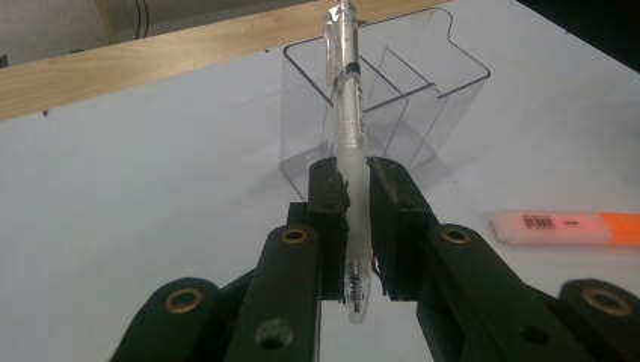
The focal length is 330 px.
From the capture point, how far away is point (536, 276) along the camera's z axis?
0.749 ft

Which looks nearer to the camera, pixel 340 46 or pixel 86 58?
pixel 340 46

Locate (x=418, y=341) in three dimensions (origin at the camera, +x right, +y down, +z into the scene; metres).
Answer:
(0.059, 0.096, 0.194)

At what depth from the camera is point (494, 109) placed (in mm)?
334

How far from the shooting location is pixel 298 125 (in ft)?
0.660

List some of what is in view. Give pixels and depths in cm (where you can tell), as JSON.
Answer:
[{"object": "holder", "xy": [393, 98]}, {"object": "pen", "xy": [349, 112], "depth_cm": 11.9}]

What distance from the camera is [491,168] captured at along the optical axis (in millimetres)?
284

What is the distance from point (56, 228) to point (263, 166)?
5.50 inches

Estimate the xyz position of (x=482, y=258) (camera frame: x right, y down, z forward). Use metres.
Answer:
(0.033, 0.016, 0.067)

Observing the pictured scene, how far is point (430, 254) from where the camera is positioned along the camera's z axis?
7.3cm

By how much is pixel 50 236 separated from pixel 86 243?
0.076 ft

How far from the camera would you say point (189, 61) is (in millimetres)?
351

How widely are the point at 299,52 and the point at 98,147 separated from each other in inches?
6.95

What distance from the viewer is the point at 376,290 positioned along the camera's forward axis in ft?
0.687

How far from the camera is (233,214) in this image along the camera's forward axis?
0.749 ft

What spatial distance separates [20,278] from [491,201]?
32.2 centimetres

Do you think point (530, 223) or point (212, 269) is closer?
point (212, 269)

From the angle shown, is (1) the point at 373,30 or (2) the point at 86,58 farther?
(2) the point at 86,58
